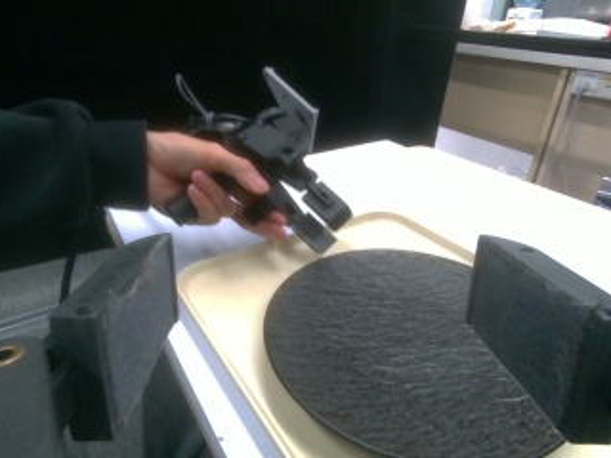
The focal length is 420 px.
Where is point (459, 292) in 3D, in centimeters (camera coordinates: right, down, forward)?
(12.2, 5.1, 33.7)

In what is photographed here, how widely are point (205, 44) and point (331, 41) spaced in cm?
27.6

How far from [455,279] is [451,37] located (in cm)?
86.6

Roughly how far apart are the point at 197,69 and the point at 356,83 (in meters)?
0.366

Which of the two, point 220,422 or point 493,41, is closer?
point 220,422

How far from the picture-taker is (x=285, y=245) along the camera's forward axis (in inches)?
16.66

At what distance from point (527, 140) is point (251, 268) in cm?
117.0

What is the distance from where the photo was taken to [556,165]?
122.3 centimetres

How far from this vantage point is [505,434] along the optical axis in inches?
8.92

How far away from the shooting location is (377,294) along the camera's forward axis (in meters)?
0.331

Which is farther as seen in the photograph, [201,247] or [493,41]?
[493,41]

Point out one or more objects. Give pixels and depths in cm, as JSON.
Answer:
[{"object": "tray", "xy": [228, 277], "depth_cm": 37.2}, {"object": "plate", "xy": [396, 344], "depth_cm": 28.7}]

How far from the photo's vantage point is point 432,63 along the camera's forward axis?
1025 mm

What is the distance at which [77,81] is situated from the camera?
2.400 ft

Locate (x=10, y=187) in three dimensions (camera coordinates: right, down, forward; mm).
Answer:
(-221, -31, 297)

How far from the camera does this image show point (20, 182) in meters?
0.300

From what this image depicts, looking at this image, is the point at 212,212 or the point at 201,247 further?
the point at 201,247

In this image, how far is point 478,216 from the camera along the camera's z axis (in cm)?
49.1
